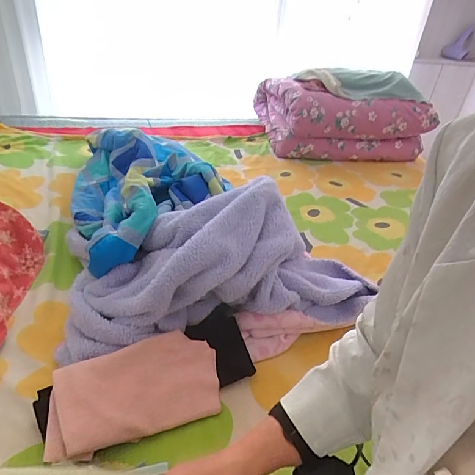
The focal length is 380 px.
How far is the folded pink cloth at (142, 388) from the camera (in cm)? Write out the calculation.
Edges: (47, 424), (215, 367)
True size ≈ 28.8 cm
Size in pixels = sqrt((215 - 47)^2 + (424 - 367)^2) = 177 px
Depth = focal length * true size / size in pixels = 380 * 28.8 / 177 = 61.8 cm
